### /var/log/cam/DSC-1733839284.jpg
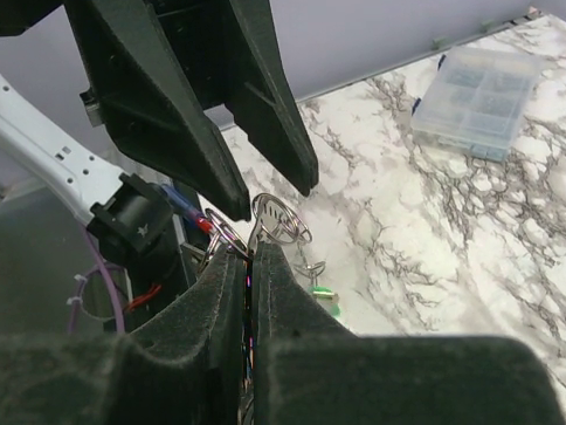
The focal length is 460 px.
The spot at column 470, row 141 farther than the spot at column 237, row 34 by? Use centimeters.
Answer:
approximately 44.8 centimeters
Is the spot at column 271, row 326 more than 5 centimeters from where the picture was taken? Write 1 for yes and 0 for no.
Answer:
1
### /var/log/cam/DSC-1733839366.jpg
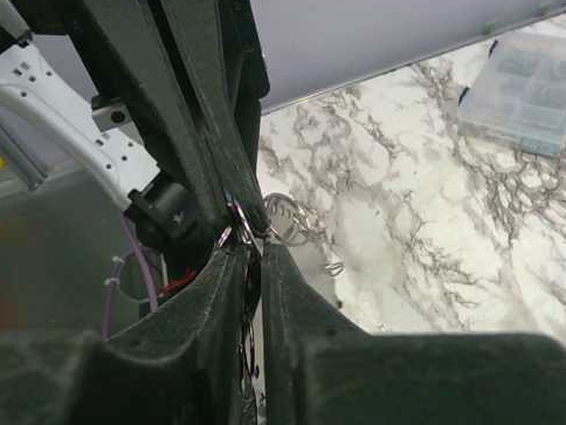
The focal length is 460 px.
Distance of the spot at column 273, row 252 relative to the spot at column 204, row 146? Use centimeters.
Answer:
approximately 3.9 centimeters
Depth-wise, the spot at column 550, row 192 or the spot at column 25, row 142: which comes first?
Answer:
the spot at column 550, row 192
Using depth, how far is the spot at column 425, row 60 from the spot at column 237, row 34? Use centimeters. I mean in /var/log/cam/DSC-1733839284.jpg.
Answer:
approximately 71.0 centimeters
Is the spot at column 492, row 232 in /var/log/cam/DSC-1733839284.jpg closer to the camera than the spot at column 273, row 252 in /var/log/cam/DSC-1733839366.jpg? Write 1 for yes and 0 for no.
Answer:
0
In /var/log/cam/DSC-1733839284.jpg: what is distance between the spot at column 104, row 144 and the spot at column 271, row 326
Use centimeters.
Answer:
approximately 77.9 centimeters
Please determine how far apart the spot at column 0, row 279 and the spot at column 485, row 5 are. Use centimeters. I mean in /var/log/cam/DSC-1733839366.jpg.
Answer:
approximately 89.5 centimeters
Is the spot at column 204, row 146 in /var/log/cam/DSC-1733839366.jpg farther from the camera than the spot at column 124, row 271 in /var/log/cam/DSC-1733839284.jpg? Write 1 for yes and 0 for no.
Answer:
0
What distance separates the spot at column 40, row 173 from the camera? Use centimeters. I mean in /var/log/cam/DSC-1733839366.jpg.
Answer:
approximately 77.1 centimeters
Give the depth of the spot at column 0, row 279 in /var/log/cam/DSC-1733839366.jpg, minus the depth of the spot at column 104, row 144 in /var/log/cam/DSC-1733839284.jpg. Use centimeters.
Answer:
-12.8 centimeters
